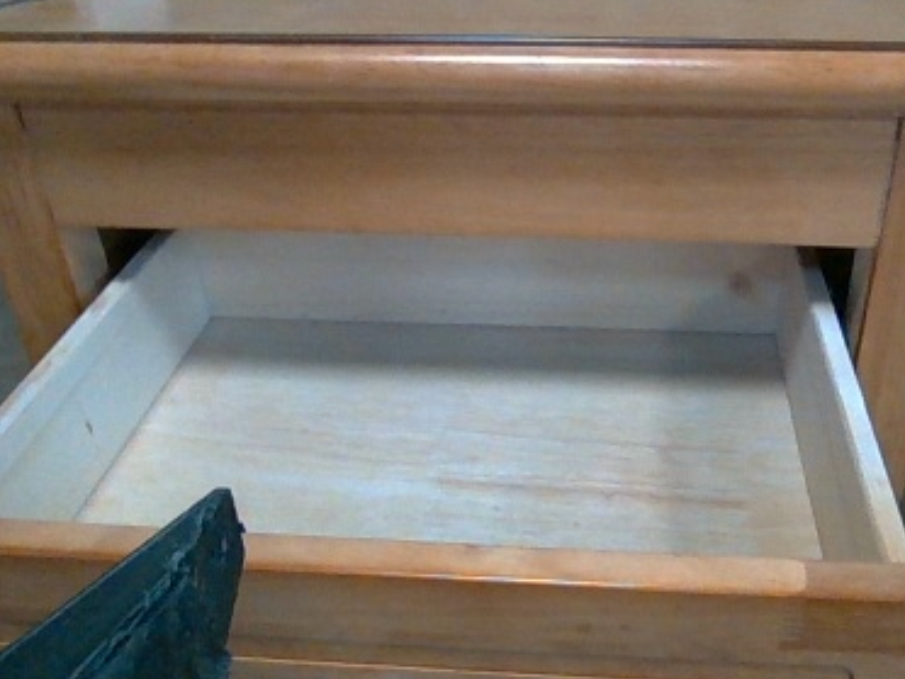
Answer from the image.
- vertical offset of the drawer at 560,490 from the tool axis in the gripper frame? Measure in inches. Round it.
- Down 9 inches
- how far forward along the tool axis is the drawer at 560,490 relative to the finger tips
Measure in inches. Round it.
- About 10 inches
